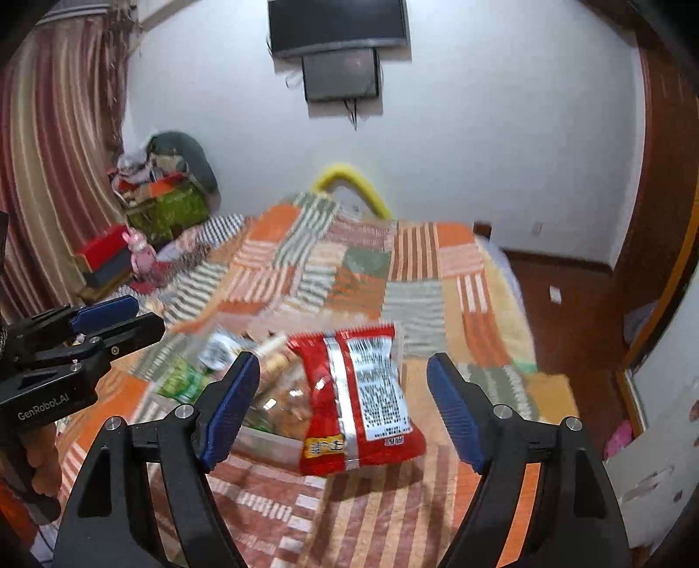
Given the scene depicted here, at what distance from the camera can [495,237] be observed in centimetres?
151.6

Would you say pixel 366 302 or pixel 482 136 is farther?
pixel 482 136

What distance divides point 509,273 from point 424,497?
559 mm

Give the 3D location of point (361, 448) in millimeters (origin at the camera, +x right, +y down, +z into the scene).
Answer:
(14, 109, 163)

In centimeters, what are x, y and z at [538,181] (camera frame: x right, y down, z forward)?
(118.8, -65.6, 121.3)

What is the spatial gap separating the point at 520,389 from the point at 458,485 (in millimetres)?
136

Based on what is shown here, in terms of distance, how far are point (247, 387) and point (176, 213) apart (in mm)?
1728

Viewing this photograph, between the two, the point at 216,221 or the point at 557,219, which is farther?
the point at 557,219

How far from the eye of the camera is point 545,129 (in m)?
1.005

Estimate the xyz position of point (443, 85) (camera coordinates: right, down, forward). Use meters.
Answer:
(0.534, -1.071, 1.041)

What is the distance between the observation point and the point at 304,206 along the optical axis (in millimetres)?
838

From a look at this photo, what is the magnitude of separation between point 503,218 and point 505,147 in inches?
17.92

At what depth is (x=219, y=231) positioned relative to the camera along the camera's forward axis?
3.440ft

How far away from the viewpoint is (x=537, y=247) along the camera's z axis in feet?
4.828

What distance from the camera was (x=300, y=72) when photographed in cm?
112.4

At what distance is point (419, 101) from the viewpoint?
1.128 meters

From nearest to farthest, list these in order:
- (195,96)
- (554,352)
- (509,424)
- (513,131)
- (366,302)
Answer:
(509,424) < (366,302) < (554,352) < (513,131) < (195,96)

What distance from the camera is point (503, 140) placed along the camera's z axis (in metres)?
1.139

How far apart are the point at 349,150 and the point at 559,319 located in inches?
58.77

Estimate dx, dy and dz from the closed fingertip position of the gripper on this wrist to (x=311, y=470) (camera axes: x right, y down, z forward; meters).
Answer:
(-0.022, 0.091, 0.030)

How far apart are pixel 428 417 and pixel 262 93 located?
66.87 inches

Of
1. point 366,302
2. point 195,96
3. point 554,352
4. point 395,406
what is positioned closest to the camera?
point 395,406

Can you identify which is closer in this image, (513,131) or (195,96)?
(513,131)

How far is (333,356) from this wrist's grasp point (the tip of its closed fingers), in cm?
6.9

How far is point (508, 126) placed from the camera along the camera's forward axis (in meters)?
1.074

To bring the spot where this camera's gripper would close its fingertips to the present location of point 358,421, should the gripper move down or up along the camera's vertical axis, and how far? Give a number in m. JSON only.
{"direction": "down", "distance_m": 0.054}

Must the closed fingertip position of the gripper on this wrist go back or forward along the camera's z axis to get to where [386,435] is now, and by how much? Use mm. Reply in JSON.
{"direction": "forward", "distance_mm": 38}
